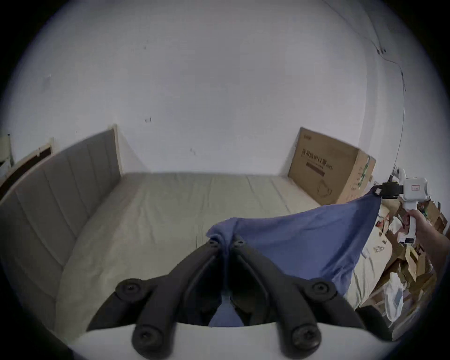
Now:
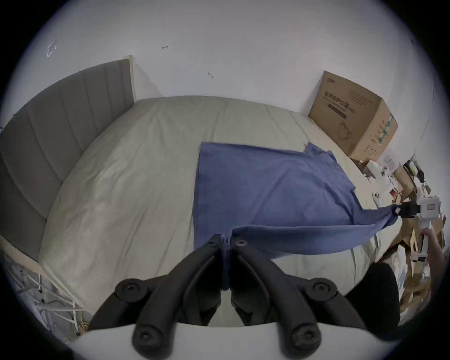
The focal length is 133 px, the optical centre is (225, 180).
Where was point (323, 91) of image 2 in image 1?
[300, 149]
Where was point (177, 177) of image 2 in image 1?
hidden
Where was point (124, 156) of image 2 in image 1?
[121, 256]
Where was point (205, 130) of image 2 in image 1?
[192, 227]
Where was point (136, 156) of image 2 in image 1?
[133, 259]
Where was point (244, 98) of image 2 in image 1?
[225, 170]
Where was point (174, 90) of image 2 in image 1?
[158, 165]
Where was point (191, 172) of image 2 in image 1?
hidden
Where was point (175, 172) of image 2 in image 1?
hidden
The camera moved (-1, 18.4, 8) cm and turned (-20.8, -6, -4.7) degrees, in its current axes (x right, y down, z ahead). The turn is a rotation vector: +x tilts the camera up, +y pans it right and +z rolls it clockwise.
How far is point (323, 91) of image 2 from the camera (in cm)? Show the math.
In image 1: (300, 149)
Lens distortion: too large to triangulate
Depth by eye ~ 76.7 cm
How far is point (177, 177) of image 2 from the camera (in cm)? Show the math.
In image 1: hidden, so can't triangulate
Depth by eye ~ 33.5 cm
